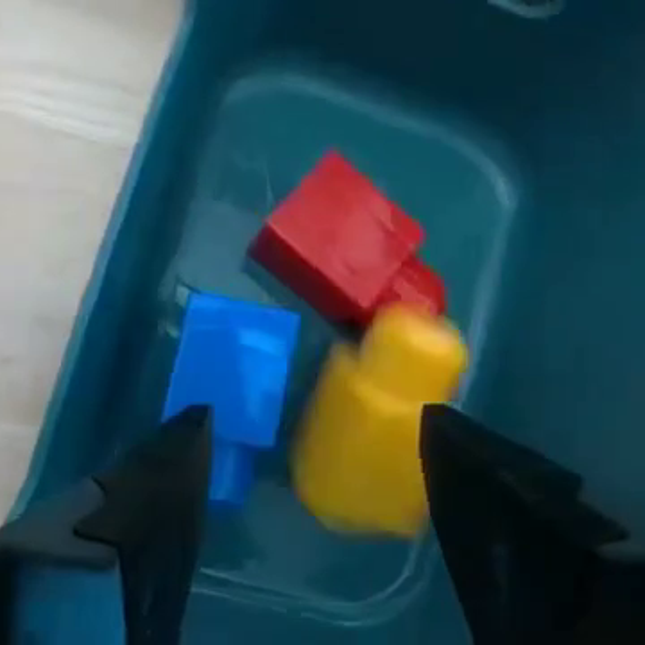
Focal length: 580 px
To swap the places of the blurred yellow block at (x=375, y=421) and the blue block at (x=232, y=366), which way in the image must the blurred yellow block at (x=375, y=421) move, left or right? Left.
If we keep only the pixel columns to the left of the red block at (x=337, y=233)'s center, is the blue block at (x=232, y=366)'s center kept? Yes.
